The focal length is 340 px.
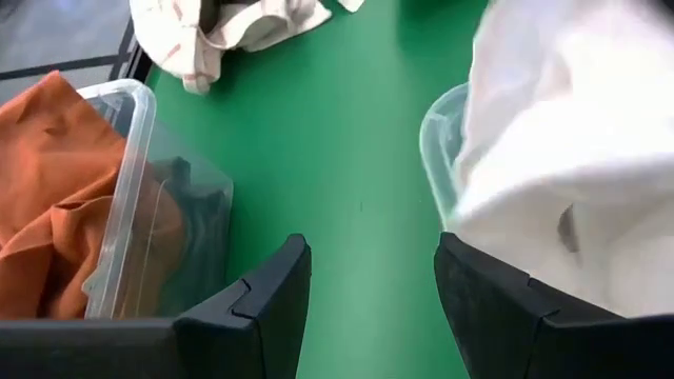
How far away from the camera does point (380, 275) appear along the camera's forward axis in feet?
0.999

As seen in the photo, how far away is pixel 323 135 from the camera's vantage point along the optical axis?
0.372 meters

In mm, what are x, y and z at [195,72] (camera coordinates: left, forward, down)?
(163, 382, -136)

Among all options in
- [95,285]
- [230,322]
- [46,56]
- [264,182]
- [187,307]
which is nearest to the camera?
[230,322]

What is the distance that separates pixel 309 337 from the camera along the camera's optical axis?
0.998ft

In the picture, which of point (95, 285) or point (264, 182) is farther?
point (264, 182)

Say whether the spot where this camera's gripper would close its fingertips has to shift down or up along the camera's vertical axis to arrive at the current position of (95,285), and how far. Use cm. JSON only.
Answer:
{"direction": "down", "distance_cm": 3.5}

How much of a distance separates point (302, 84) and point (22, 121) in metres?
0.257

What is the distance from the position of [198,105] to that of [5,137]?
0.231 metres

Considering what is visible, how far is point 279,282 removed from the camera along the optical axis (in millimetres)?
71

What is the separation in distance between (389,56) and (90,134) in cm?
29.5

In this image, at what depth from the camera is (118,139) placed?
0.819ft

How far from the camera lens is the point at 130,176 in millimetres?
221

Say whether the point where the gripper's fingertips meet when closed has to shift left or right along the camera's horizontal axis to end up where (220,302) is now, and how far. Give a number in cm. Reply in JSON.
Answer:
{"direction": "left", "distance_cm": 3.2}

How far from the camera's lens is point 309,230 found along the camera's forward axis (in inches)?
13.38

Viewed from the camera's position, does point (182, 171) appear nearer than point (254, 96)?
Yes

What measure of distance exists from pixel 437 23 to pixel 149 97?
0.997 ft

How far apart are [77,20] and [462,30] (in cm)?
288.9

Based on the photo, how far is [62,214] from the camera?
19.9cm

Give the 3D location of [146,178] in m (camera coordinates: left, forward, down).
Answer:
(0.144, 0.253, -0.011)

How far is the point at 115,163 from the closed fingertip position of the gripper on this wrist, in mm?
211

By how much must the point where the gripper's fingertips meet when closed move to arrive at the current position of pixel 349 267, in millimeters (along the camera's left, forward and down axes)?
(2, 206, 51)

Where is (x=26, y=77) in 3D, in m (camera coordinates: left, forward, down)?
(2.048, 2.208, -0.753)

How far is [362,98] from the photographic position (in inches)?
14.69

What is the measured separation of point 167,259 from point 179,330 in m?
0.268

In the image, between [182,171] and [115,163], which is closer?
[115,163]

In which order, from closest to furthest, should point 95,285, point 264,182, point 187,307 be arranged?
point 95,285 → point 187,307 → point 264,182
